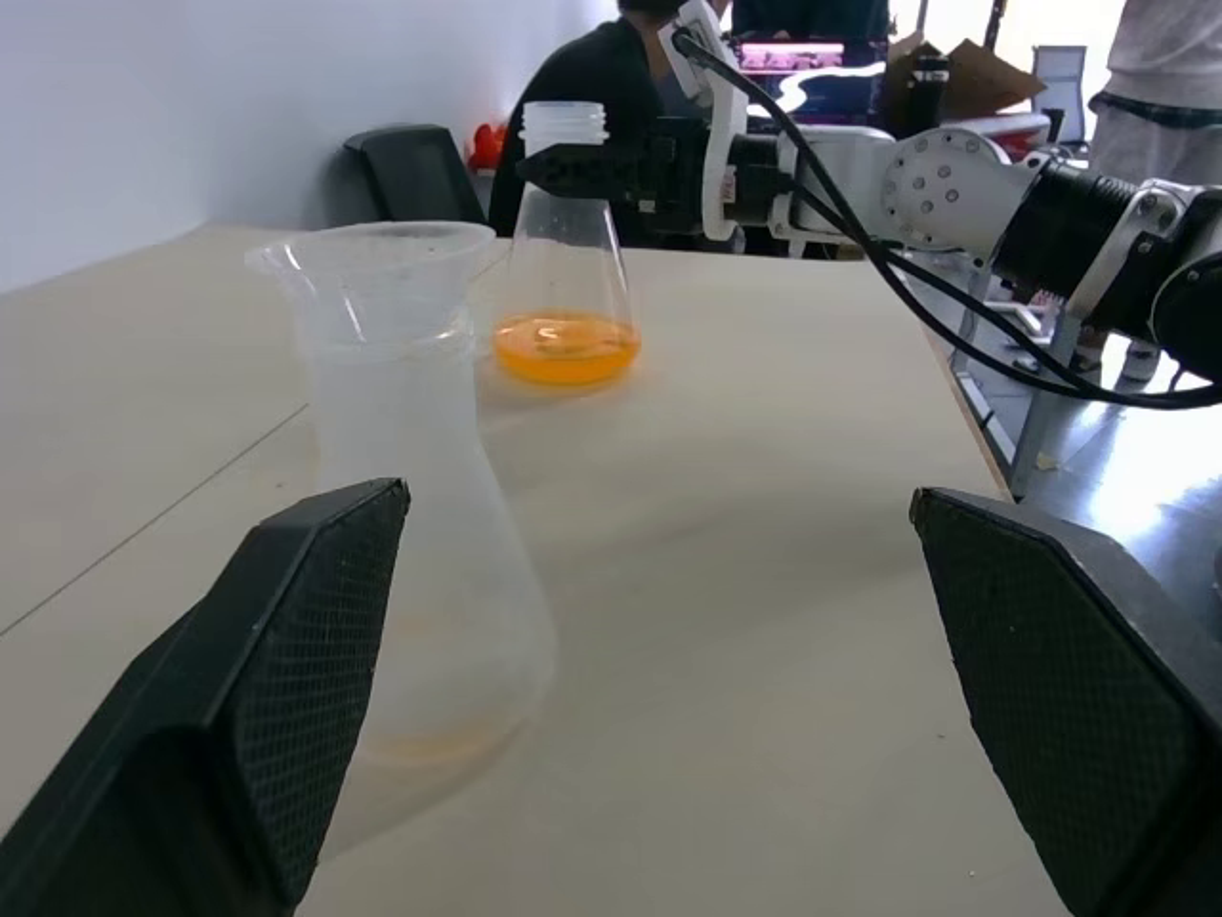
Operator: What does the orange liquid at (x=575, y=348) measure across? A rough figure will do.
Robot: ~4cm.
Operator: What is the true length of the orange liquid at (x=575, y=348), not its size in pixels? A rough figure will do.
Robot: ~9cm.
